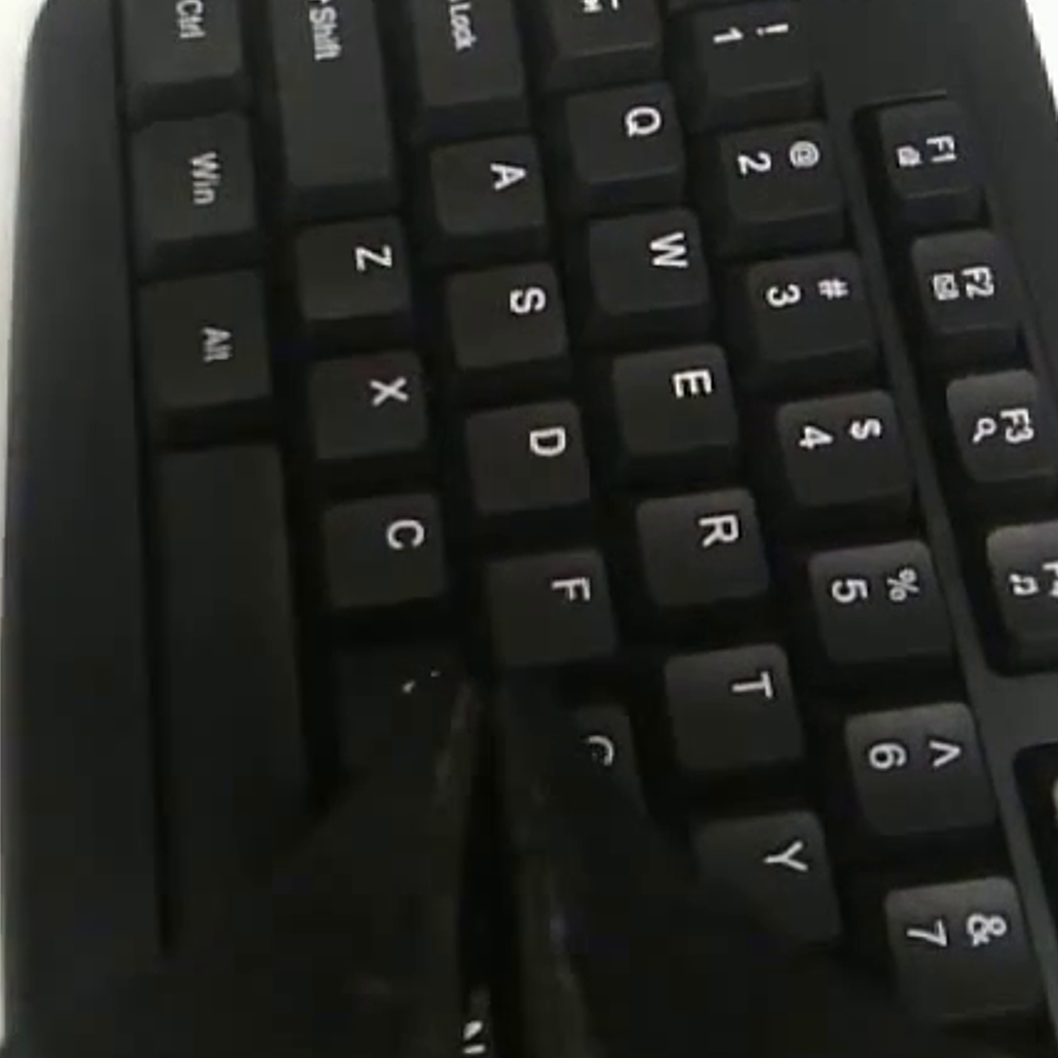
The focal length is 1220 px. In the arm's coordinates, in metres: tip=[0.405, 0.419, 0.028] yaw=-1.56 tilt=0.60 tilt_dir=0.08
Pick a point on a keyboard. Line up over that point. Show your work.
Keyboard: pixel (610, 320)
Where the gripper would land: (486, 824)
Gap right in the picture ≈ 0.016 m
Gap up in the picture ≈ 0.063 m
Picture right, in the arm's axes = (cos(yaw), sin(yaw)) = (cos(-1.56), sin(-1.56)) = (0.011, -1.000)
Picture up, in the arm's axes = (-sin(yaw), cos(yaw)) = (1.000, 0.011)
Move = gap right × picture right + gap up × picture up = 0.016 × (0.011, -1.000) + 0.063 × (1.000, 0.011) = (0.063, -0.015) m
Goal = tip + move = (0.405, 0.419) + (0.063, -0.015) = (0.468, 0.404) m
Distance to move = √(0.063² + (-0.015)²) = 0.065 m
Lined up already (within 0.02 m)? 0.065 ≥ 0.02, so no
